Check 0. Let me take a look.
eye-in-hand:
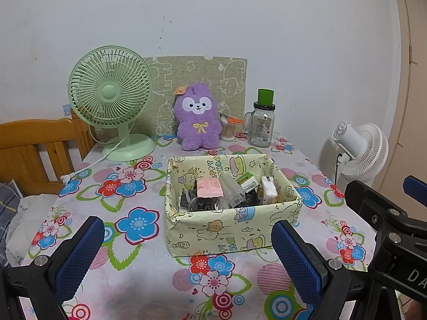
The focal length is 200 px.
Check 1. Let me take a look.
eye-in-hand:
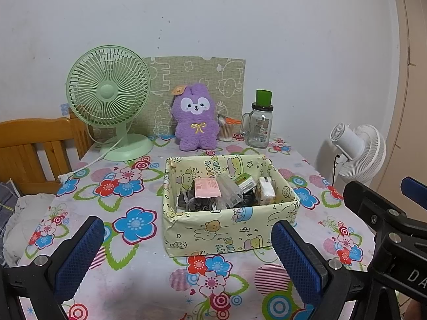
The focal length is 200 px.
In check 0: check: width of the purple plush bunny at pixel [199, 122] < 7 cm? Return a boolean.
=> False
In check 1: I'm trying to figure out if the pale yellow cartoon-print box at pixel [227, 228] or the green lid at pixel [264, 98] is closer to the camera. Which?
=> The pale yellow cartoon-print box.
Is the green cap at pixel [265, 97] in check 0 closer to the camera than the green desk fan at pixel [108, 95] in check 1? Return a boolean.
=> False
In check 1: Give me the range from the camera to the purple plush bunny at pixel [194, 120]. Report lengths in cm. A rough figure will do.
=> Around 60 cm.
